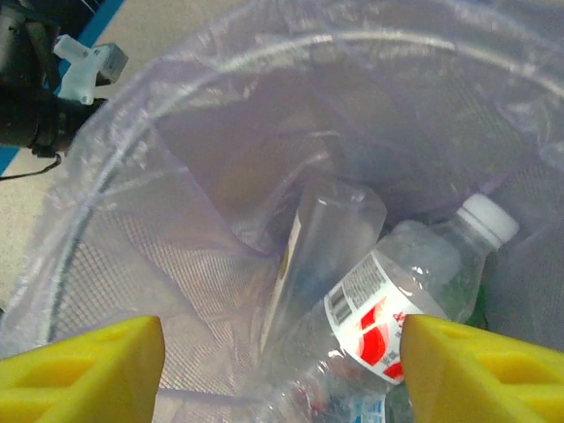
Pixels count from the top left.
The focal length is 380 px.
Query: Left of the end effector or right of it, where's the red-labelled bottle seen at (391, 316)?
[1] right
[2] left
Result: 1
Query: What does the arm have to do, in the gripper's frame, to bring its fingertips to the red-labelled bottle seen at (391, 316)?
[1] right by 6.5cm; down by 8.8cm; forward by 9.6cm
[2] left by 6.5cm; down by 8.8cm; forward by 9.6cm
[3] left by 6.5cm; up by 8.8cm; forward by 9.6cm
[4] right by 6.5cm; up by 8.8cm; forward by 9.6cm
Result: 1
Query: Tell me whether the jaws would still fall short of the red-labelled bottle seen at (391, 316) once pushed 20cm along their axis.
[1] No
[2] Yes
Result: 1
